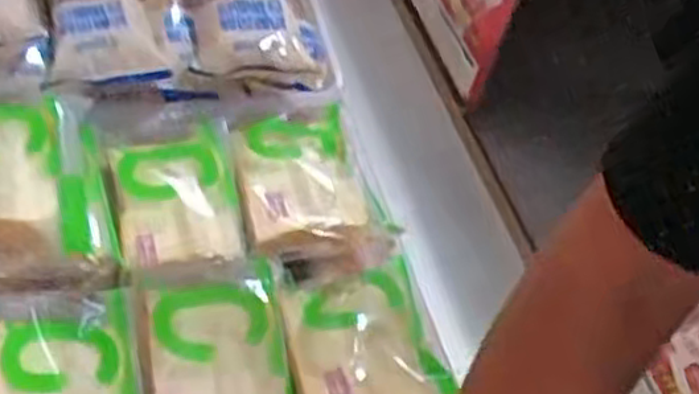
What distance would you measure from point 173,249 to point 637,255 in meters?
0.29

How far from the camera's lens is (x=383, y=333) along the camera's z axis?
538mm

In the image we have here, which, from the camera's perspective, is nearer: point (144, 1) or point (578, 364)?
point (578, 364)

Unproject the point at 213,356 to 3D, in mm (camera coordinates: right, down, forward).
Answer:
(-80, 94, 518)

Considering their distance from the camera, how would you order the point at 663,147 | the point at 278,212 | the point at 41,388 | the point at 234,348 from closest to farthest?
the point at 663,147
the point at 41,388
the point at 234,348
the point at 278,212

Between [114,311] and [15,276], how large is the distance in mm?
63

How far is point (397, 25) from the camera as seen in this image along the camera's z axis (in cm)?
194.2

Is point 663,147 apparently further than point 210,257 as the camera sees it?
No

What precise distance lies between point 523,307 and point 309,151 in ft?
0.79

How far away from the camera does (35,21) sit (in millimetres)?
573

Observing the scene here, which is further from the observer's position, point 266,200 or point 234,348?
point 266,200

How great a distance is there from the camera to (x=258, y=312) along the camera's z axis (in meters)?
0.53

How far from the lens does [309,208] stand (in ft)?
1.92

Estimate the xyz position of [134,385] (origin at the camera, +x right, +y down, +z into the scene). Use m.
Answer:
(-0.122, 0.107, 0.495)

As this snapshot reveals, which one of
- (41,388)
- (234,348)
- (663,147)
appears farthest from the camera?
(234,348)

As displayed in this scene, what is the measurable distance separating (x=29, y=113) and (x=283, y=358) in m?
0.22

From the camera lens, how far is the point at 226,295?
21.00 inches

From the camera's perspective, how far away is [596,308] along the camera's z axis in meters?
0.40

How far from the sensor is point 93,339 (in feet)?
1.64

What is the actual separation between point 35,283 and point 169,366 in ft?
0.32

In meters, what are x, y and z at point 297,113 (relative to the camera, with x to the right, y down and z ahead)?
(-0.038, -0.060, 0.645)

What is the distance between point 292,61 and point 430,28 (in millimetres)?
1201

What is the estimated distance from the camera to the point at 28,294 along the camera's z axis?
0.51 metres
